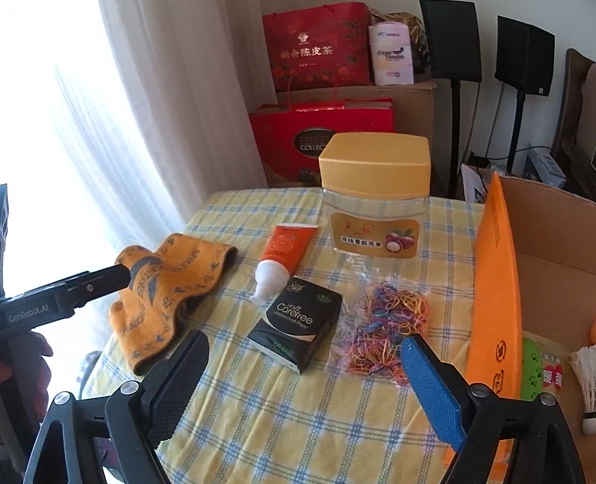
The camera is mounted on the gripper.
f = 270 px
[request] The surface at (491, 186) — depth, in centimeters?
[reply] Approx. 20.6 centimeters.
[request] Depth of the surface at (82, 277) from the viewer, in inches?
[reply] Approx. 5.3 inches.
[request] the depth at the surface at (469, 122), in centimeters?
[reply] Approx. 73.4 centimeters.
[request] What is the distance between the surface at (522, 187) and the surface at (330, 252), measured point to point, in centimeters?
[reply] Approx. 22.3 centimeters.
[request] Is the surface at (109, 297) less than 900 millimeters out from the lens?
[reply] Yes.
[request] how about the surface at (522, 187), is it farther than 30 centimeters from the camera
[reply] No.
